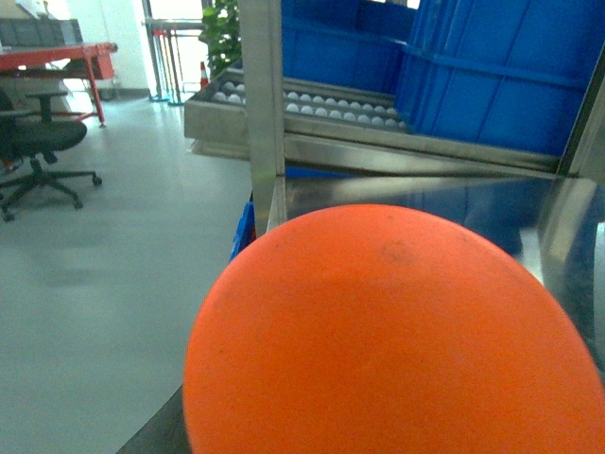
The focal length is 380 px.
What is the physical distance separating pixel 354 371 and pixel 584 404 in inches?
1.49

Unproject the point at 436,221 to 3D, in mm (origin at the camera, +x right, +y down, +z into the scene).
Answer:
(29, -3, 87)

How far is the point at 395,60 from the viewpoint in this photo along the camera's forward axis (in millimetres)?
1179

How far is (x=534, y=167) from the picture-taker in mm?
797

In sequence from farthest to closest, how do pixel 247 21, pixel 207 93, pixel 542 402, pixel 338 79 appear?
pixel 338 79 > pixel 207 93 > pixel 247 21 > pixel 542 402

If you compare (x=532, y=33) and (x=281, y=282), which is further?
(x=532, y=33)

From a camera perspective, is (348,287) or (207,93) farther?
(207,93)

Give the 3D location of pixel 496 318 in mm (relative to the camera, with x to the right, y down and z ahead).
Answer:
(34, 15, 69)

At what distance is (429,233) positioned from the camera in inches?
3.29

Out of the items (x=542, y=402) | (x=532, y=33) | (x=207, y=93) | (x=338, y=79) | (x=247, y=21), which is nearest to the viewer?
(x=542, y=402)

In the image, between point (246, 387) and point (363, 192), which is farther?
point (363, 192)

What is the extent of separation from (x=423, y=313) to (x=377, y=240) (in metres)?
0.02

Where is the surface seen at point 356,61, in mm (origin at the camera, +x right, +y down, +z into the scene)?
(145, -540, 1178)

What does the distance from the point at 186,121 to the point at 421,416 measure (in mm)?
752

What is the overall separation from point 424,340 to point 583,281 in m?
0.51

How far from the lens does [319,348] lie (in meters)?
0.07

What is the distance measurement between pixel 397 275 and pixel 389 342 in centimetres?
1.4

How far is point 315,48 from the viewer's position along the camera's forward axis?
115.0 centimetres

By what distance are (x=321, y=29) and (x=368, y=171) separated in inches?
21.70

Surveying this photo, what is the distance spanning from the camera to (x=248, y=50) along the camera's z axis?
61.0 cm

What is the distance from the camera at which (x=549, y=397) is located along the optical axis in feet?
0.20

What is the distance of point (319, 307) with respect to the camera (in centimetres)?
7.0

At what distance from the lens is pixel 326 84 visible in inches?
45.79
